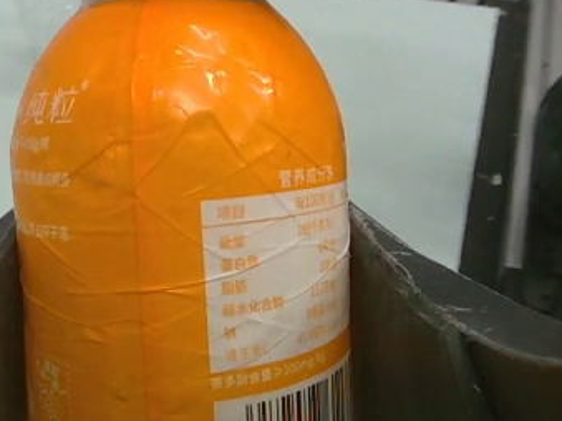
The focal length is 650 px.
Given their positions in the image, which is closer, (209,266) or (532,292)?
(209,266)

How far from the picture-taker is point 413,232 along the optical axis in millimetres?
528

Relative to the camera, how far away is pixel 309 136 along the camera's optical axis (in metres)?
0.11

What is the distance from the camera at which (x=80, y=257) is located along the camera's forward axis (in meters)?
0.10

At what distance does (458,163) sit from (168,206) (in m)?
0.50

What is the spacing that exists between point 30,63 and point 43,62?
60.9cm

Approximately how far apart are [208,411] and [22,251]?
0.136ft

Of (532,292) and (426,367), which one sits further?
(532,292)

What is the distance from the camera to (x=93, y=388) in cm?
10.1

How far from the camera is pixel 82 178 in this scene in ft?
0.32

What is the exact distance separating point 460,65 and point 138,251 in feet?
1.93

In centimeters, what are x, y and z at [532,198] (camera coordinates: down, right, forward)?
(-1.1, 19.2, 52.4)

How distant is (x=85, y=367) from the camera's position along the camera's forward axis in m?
0.10

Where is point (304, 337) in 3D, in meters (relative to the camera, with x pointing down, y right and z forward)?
(0.020, 0.003, 0.108)

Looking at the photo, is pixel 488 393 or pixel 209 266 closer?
pixel 488 393

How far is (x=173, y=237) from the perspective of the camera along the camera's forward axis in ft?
0.32

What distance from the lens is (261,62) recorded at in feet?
0.34
